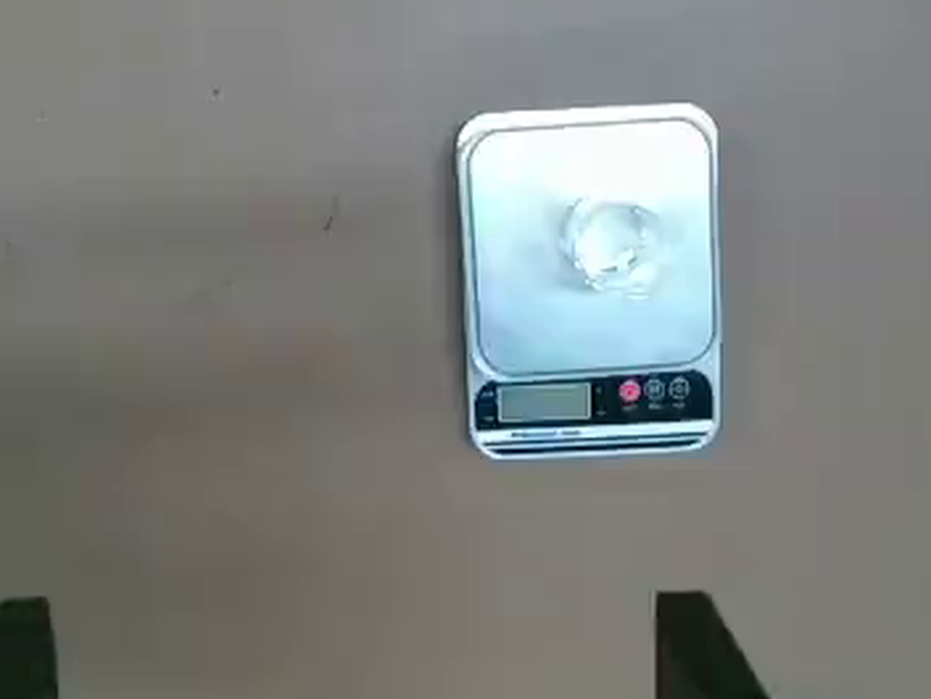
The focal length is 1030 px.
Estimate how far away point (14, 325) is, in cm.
61.2
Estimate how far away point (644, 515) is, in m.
0.622
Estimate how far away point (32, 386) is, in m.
0.617
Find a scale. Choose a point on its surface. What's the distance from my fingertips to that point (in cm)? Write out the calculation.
Where the fingertips would meet: pixel (364, 600), depth ≈ 15.6 cm
Scale: pixel (584, 204), depth ≈ 56.7 cm
Ahead = object depth - fingertip depth = 56.7 - 15.6 = 41.1 cm
Right of the fingertips ≈ 9.9 cm
Down from the fingertips ≈ -7.5 cm
Total distance = sqrt(ahead^2 + right^2 + down^2) = sqrt(41.1^2 + 9.9^2 + (-7.5)^2) = 42.9 cm
